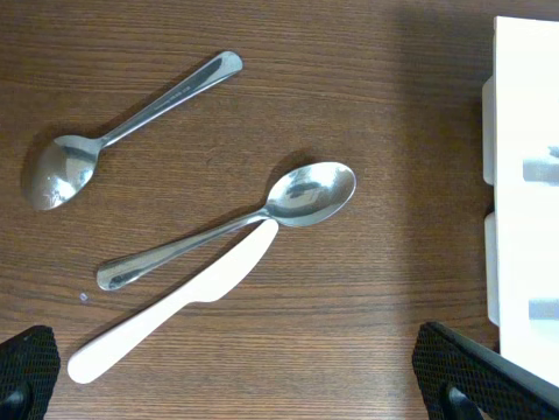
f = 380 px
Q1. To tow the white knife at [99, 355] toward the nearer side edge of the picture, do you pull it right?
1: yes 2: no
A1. 2

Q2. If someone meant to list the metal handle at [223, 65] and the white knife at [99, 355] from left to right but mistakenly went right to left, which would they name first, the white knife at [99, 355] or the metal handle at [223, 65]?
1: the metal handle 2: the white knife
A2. 1

